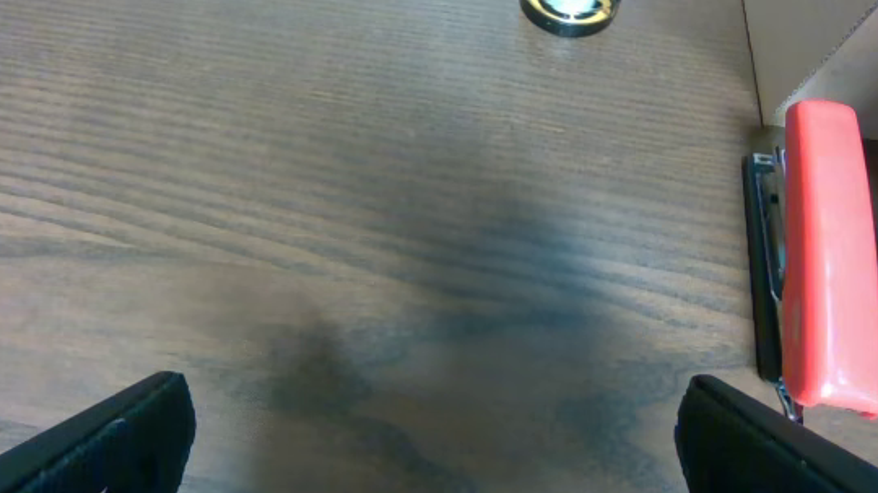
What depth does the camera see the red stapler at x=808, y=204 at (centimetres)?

16.4cm.

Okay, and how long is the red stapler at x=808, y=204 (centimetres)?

9.8cm.

